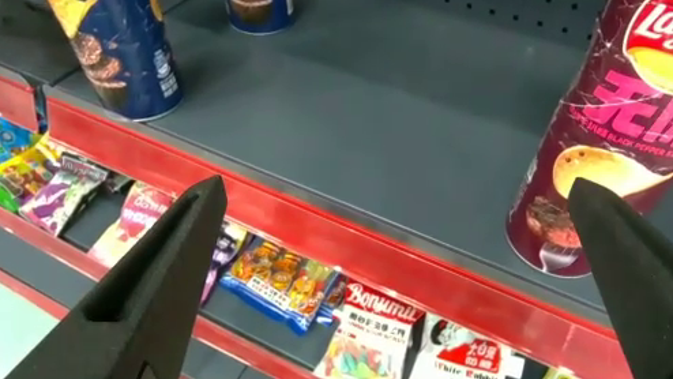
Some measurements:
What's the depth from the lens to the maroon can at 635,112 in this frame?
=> about 18.2 centimetres
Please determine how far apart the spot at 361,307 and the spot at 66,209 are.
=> about 56.0 centimetres
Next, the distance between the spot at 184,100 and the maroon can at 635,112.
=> about 32.7 centimetres
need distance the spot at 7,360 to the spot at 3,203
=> about 57.0 centimetres
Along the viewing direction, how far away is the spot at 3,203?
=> about 85.7 centimetres
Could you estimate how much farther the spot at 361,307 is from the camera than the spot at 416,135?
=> about 30.4 centimetres
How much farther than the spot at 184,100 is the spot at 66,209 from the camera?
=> about 44.0 centimetres
